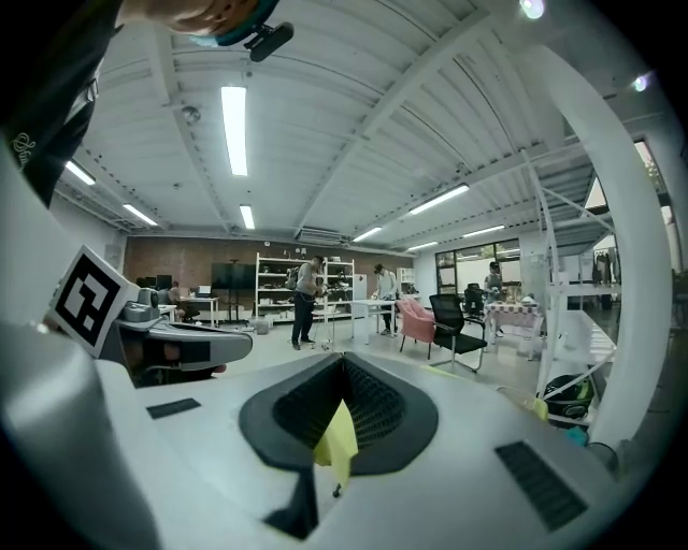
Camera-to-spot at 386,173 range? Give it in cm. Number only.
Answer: 237
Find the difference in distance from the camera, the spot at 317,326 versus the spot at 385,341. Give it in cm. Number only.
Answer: 122
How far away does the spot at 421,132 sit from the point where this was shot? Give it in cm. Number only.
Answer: 149
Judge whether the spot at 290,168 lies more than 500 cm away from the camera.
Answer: nope
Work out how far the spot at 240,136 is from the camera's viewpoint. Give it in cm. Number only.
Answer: 111
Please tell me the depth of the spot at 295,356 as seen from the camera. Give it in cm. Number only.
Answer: 235
